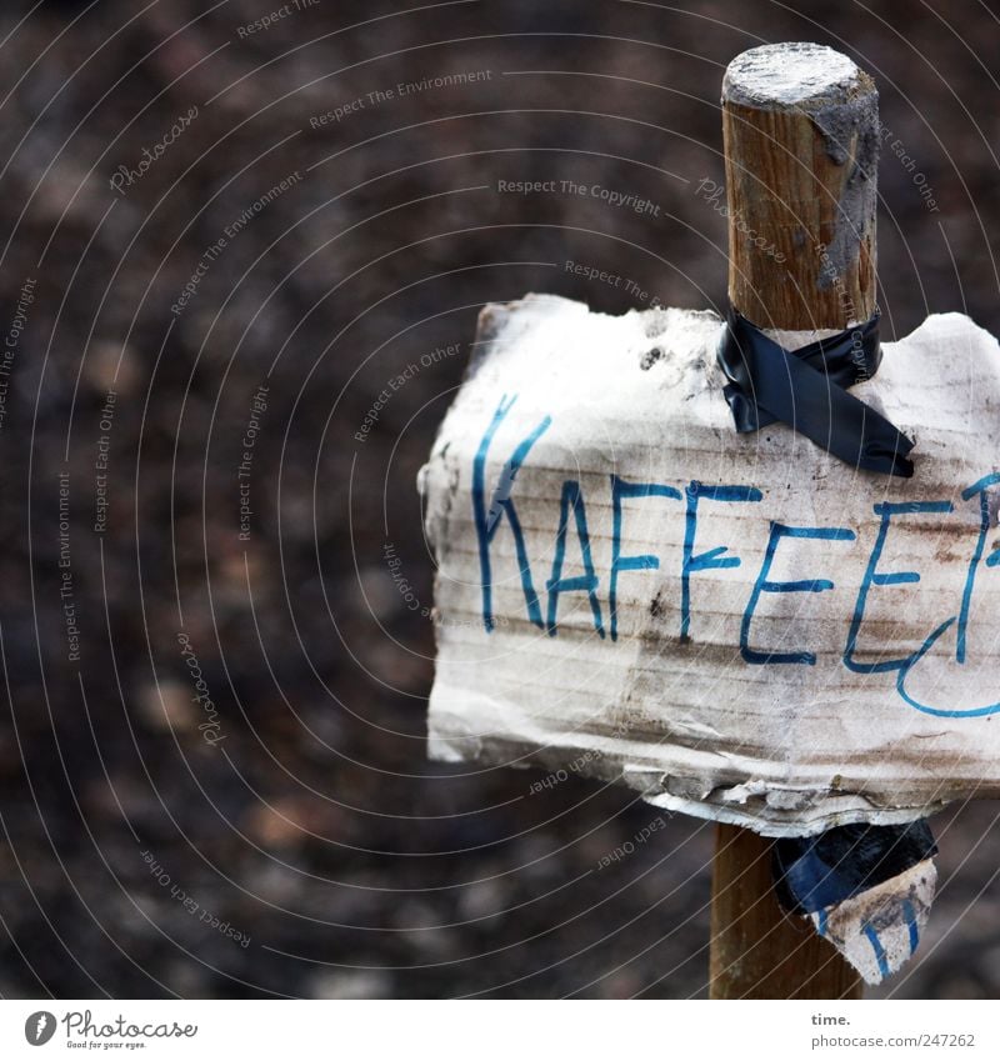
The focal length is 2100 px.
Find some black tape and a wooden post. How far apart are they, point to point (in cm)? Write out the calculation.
Black tape: pixel (813, 393), depth ≈ 55.0 cm
Wooden post: pixel (793, 291), depth ≈ 54.9 cm
Difference in the image plane ≈ 2.7 cm
Depth difference = 55.0 - 54.9 = 0.1 cm
Straight-line distance = √(difference in the image plane² + depth difference²) = √(2.7² + 0.1²) = 2.7 cm
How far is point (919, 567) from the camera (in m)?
0.554
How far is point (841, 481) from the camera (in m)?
0.552
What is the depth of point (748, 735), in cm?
56.3
